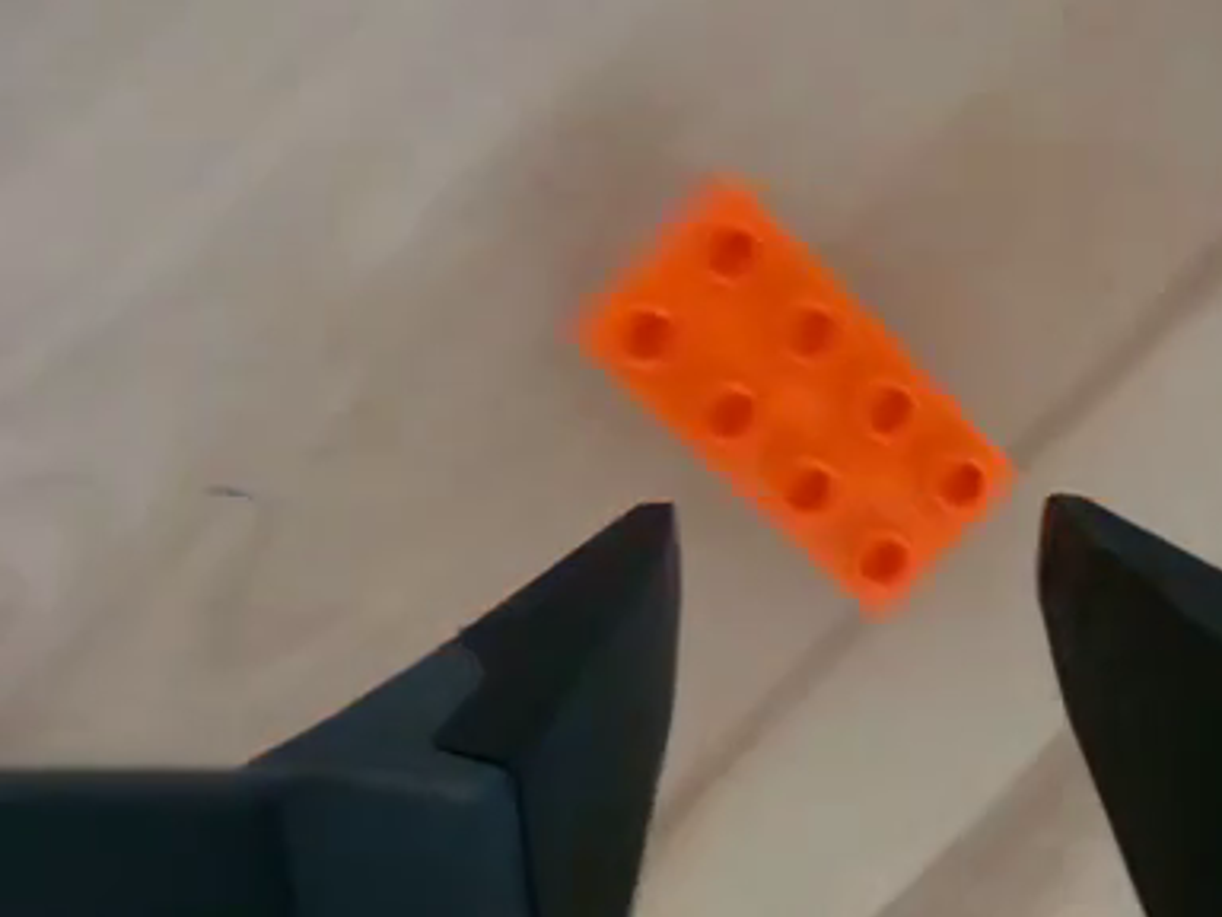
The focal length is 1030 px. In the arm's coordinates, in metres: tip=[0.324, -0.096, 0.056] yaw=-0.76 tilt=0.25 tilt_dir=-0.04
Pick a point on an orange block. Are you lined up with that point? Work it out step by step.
Orange block: pixel (797, 390)
Where the gripper would land: (783, 449)
Offset right in the image ≈ 0.002 m
Offset up in the image ≈ 0.008 m
Image right, in the arm's axes = (cos(yaw), sin(yaw)) = (cos(-0.76), sin(-0.76)) = (0.725, -0.689)
Image up, in the arm's axes = (-sin(yaw), cos(yaw)) = (0.689, 0.725)
Move = offset right × image right + offset up × image up = 0.002 × (0.725, -0.689) + 0.008 × (0.689, 0.725) = (0.007, 0.004) m
New position = tip + move = (0.324, -0.096) + (0.007, 0.004) = (0.331, -0.092) m
Distance to move = √(0.007² + 0.004²) = 0.008 m
Lined up (within 0.02 m)? 0.008 < 0.02, so yes
